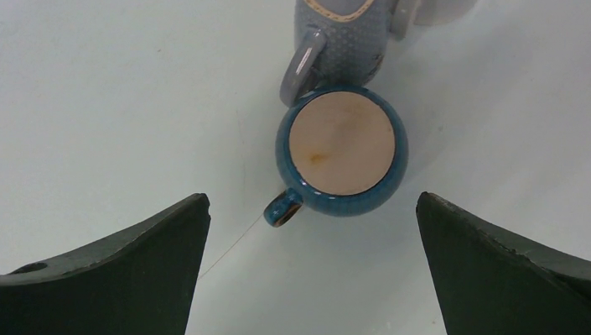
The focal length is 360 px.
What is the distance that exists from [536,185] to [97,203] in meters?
0.33

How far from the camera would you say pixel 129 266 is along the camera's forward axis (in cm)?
8.9

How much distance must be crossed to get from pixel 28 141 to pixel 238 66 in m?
0.18

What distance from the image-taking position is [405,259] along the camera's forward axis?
0.841 feet

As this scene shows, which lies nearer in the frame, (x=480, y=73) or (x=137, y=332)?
(x=137, y=332)

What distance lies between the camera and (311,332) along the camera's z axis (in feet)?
0.84

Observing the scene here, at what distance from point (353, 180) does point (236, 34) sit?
16.7 centimetres

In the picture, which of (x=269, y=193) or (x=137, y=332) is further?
(x=269, y=193)

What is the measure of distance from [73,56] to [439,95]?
0.992 ft

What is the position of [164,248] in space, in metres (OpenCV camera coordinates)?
(-0.038, 0.023, 0.108)

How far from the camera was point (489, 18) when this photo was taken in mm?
272

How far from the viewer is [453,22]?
0.28 m

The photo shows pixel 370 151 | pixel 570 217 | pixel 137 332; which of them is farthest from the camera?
pixel 570 217

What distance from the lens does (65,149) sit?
0.30 meters

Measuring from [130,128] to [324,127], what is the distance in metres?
0.17

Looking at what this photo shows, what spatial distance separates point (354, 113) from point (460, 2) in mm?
135

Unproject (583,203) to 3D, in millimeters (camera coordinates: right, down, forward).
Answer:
(207, 26, 246)

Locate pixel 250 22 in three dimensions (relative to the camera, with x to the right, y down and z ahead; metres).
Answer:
(-0.037, -0.119, 0.295)

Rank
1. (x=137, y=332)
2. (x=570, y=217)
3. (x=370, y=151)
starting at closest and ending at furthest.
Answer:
(x=137, y=332) < (x=370, y=151) < (x=570, y=217)

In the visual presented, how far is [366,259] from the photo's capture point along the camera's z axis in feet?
0.85

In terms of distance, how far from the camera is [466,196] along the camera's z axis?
25.7cm

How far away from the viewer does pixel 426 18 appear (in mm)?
267
